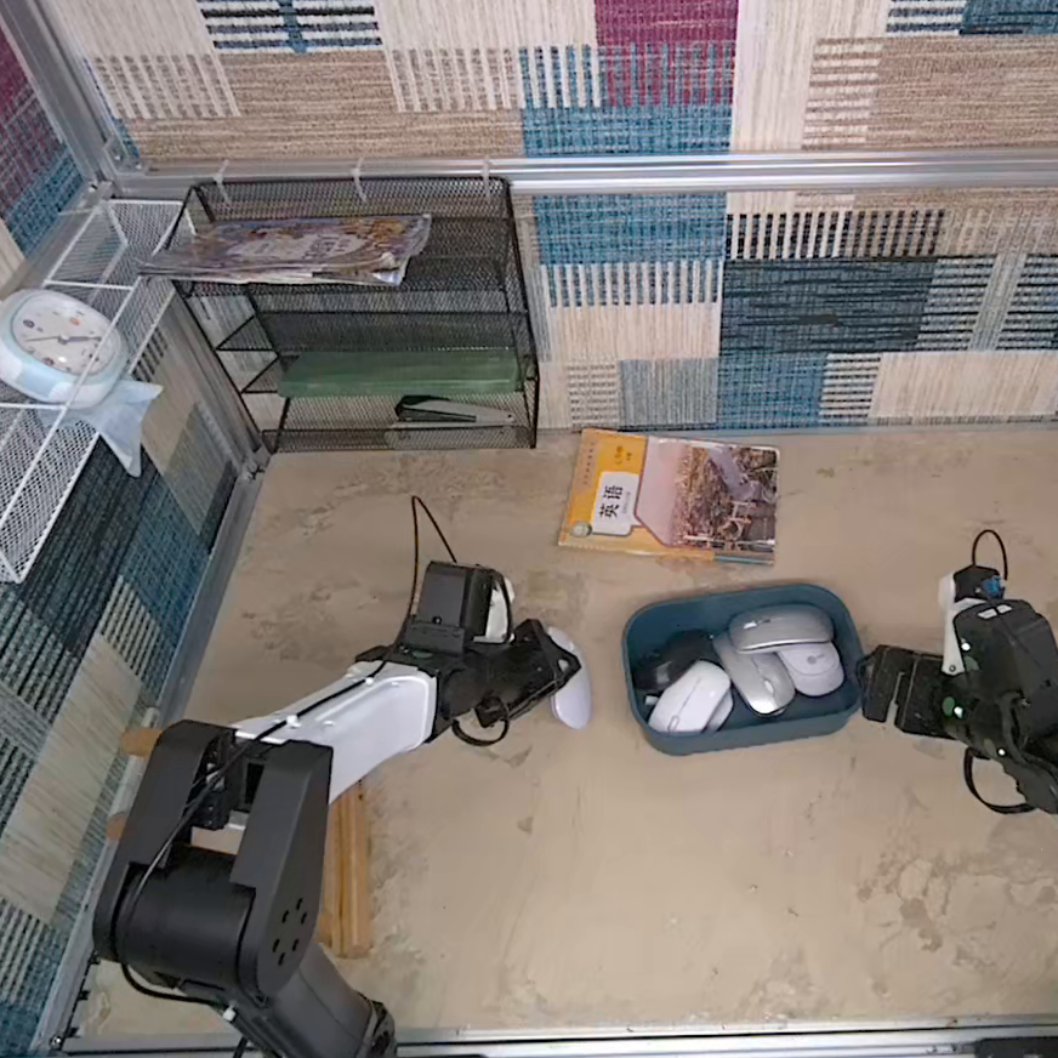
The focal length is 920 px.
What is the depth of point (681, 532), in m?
1.104
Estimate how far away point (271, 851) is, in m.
0.468
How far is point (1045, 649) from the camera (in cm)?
64.6
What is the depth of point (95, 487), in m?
0.935
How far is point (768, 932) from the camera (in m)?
0.837
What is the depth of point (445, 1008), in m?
0.804
